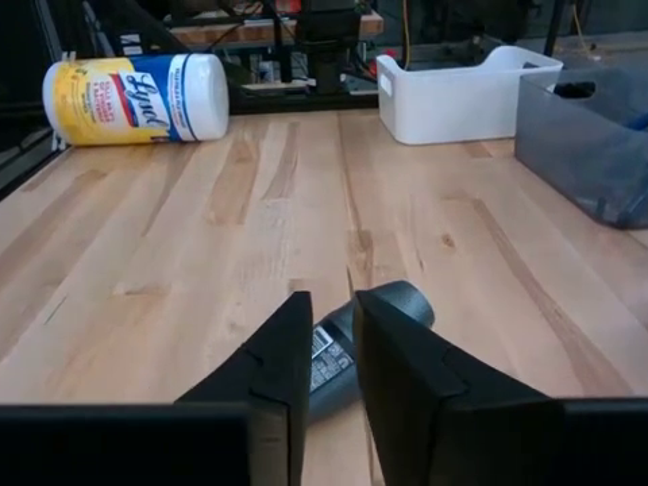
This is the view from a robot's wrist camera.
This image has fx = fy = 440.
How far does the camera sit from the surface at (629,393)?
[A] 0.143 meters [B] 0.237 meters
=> [B]
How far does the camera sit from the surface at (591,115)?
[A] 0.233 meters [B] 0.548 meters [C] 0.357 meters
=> [C]
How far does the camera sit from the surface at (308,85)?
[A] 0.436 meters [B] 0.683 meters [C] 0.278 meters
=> [B]
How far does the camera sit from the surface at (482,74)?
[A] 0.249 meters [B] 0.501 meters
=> [B]
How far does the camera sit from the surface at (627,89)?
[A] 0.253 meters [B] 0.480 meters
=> [B]
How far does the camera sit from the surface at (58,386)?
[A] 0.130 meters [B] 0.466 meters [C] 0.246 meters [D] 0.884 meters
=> [C]
